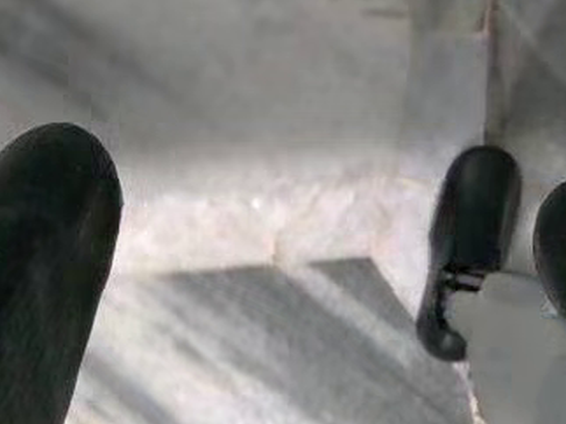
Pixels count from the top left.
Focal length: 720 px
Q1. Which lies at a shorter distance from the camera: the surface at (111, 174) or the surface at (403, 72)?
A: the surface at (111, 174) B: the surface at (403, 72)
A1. A

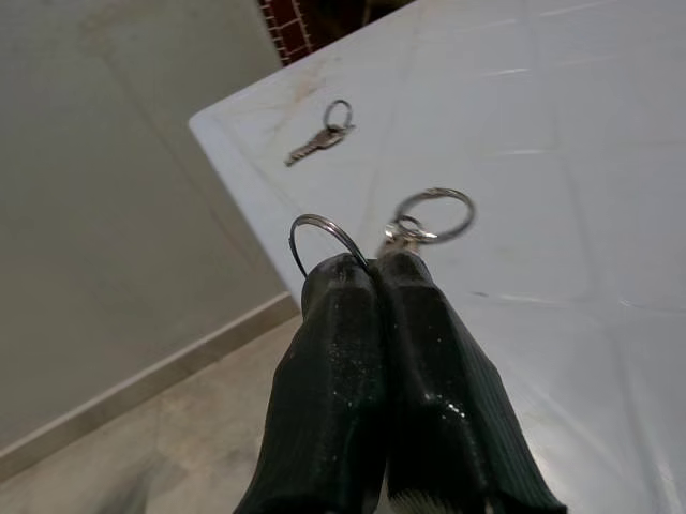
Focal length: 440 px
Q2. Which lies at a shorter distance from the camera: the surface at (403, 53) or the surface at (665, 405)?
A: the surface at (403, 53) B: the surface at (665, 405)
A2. B

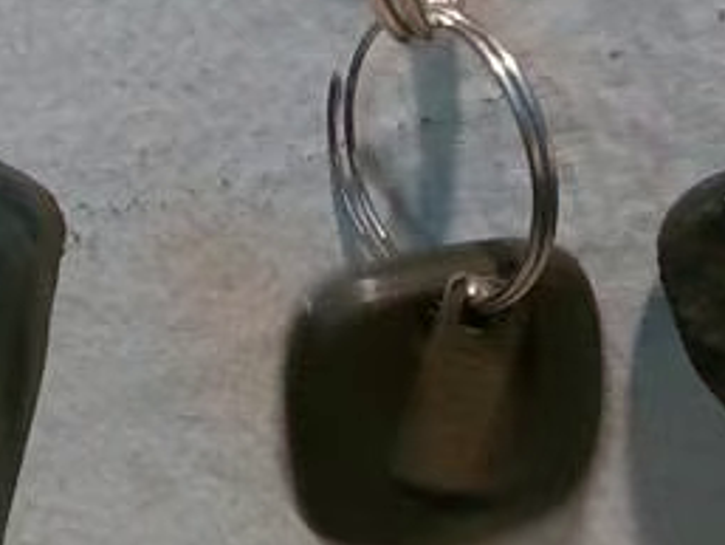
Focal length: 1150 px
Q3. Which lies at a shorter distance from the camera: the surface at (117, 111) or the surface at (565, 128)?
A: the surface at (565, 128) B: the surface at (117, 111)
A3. A

